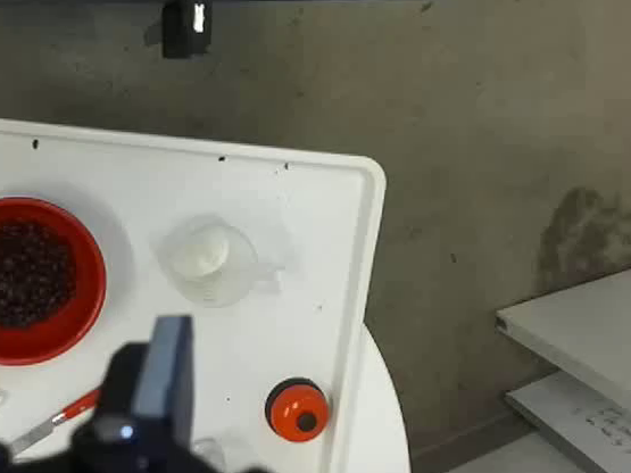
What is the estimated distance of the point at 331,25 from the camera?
1.60 meters

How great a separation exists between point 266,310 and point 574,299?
1.07 meters

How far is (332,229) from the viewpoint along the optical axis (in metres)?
0.91

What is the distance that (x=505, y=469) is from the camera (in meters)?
1.60

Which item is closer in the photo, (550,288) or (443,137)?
(443,137)

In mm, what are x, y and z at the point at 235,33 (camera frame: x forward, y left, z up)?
(1550, 149, 377)

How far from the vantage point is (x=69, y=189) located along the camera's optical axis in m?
0.82

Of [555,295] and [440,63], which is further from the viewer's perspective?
[555,295]

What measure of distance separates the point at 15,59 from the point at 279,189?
79.4cm

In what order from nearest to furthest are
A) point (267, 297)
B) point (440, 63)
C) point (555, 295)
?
1. point (267, 297)
2. point (440, 63)
3. point (555, 295)

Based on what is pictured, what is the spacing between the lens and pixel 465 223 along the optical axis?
1.77 metres

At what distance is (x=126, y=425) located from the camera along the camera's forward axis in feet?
0.38

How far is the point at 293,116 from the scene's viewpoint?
161.4 cm

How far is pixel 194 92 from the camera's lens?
155.0cm

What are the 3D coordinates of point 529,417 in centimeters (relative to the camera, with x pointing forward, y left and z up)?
(168.9, -42.3, -36.2)

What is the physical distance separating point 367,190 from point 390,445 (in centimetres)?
30.7

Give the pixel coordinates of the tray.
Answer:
(42, 130)

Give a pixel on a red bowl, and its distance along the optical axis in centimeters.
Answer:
(18, 346), 81.1 centimeters

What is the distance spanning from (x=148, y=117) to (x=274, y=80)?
0.820 feet
